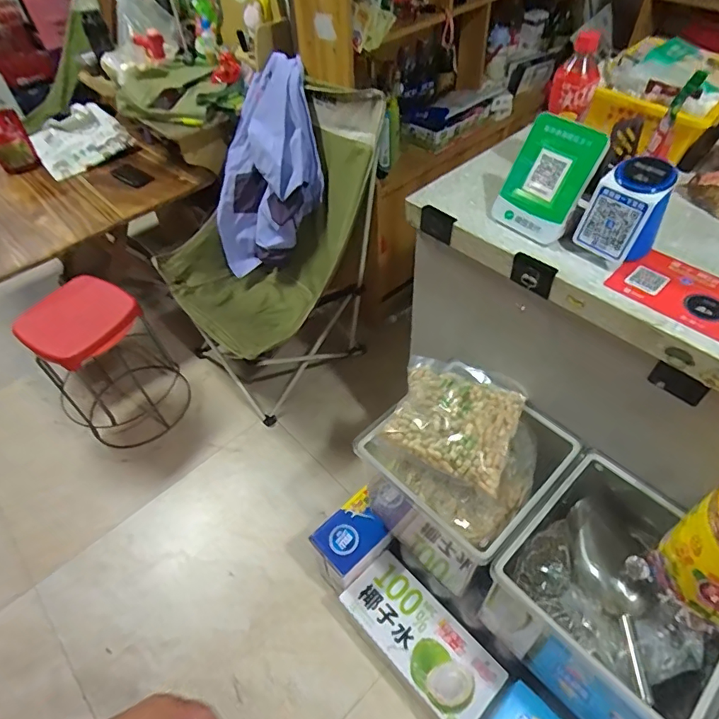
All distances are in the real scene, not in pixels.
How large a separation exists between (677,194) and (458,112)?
3.065 ft

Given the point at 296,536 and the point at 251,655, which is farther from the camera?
the point at 296,536

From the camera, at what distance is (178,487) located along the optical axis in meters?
1.587

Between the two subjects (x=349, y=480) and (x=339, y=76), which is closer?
(x=339, y=76)

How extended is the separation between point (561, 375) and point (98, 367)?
5.797 feet

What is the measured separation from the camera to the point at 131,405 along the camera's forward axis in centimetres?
172.3

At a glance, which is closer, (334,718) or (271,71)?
(334,718)

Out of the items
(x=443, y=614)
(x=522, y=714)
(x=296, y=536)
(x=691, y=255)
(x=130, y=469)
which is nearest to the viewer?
(x=691, y=255)

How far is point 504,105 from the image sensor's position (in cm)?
171.0

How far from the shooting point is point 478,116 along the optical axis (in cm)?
166.4

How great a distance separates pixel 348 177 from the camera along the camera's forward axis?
136.4cm

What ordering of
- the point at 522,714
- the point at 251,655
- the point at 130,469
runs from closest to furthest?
the point at 522,714, the point at 251,655, the point at 130,469

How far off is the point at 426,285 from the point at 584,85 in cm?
41.4

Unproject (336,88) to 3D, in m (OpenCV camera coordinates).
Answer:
(-0.063, -0.747, 1.323)

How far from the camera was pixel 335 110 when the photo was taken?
1370 mm

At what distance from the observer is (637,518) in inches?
34.10

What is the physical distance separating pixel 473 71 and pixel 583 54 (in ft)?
3.747

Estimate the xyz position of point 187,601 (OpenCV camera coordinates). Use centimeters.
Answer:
(-49.2, 68.9, 137.1)

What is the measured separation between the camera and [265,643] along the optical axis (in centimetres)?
128.8

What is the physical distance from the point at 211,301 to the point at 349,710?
1274 mm

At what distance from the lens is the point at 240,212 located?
165.1 cm

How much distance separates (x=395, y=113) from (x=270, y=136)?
38.2 centimetres

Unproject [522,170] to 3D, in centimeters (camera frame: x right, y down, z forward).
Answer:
(24.8, -28.7, 73.2)
